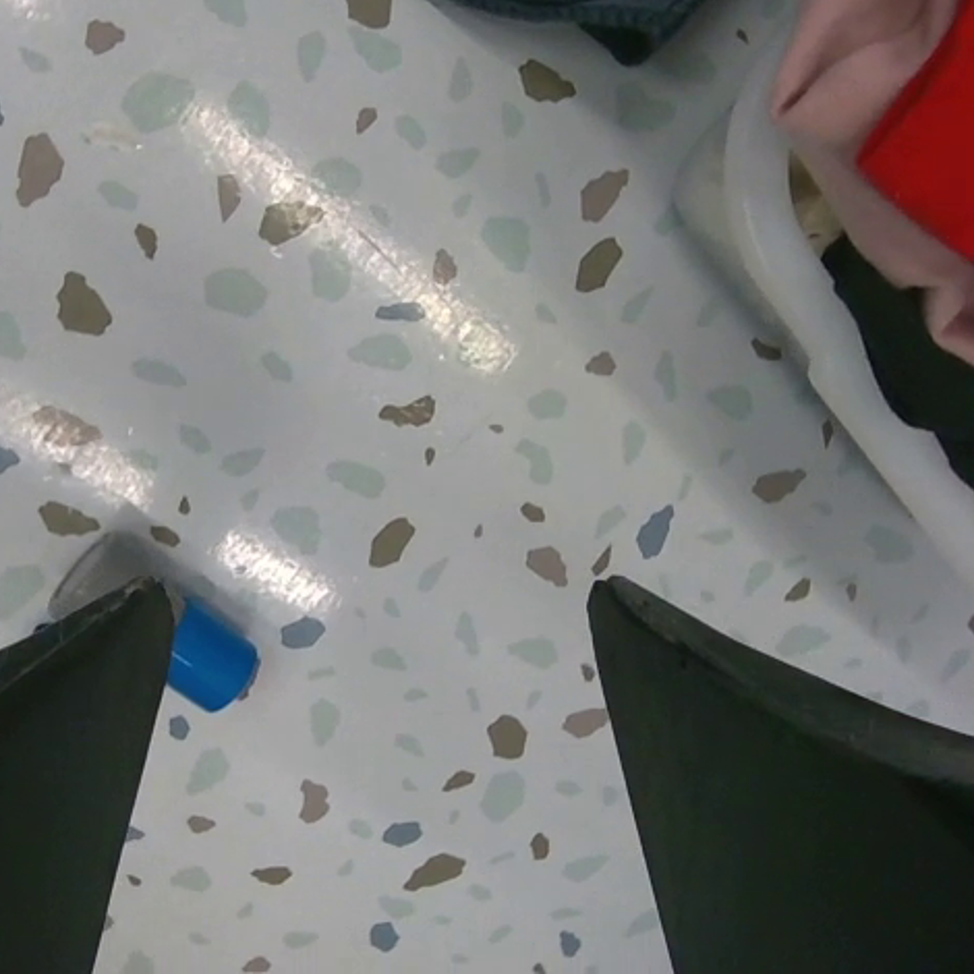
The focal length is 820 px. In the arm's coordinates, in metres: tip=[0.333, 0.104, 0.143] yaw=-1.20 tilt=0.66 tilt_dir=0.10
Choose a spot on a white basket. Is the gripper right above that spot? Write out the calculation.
White basket: at (734, 197)
Spot straight below the gripper: (301, 448)
Error right in the image ≈ 0.084 m
Error up in the image ≈ 0.072 m
Image right, in the arm's axes = (cos(yaw), sin(yaw)) = (cos(-1.20), sin(-1.20)) = (0.362, -0.932)
Image up, in the arm's axes = (-sin(yaw), cos(yaw)) = (0.932, 0.362)
Move = error right × image right + error up × image up = 0.084 × (0.362, -0.932) + 0.072 × (0.932, 0.362) = (0.098, -0.052) m
New position = tip + move = (0.333, 0.104) + (0.098, -0.052) = (0.431, 0.052) m
Length of the move = √(0.098² + (-0.052)²) = 0.111 m
Lined up (within 0.02 m)? 0.111 ≥ 0.02, so no
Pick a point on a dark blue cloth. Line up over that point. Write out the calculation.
Dark blue cloth: at (633, 15)
Spot straight below the gripper: (301, 448)
Error right in the image ≈ 0.087 m
Error up in the image ≈ 0.124 m
Image right, in the arm's axes = (cos(yaw), sin(yaw)) = (cos(-1.20), sin(-1.20)) = (0.362, -0.932)
Image up, in the arm's axes = (-sin(yaw), cos(yaw)) = (0.932, 0.362)
Move = error right × image right + error up × image up = 0.087 × (0.362, -0.932) + 0.124 × (0.932, 0.362) = (0.147, -0.036) m
New position = tip + move = (0.333, 0.104) + (0.147, -0.036) = (0.480, 0.068) m
Length of the move = √(0.147² + (-0.036)²) = 0.151 m
Lined up to begin with (within 0.02 m)? 0.151 ≥ 0.02, so no
